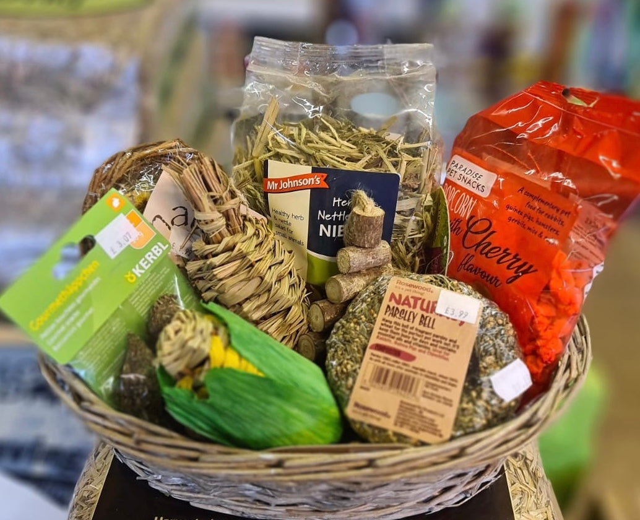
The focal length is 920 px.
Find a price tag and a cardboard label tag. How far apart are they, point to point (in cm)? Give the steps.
Price tag: pixel (458, 306), depth ≈ 55.6 cm
Cardboard label tag: pixel (414, 364), depth ≈ 54.1 cm
Gap across the image ≈ 4.3 cm
Depth gap = 55.6 - 54.1 = 1.5 cm
Straight-line distance = √(gap across the image² + depth gap²) = √(4.3² + 1.5²) = 4.6 cm
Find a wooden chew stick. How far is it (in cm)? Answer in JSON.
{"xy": [353, 283], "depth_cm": 59.5}
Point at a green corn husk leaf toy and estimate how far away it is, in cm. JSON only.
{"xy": [248, 387], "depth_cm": 51.3}
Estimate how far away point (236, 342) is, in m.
0.53
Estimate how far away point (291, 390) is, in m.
0.52
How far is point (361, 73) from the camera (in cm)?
67.8
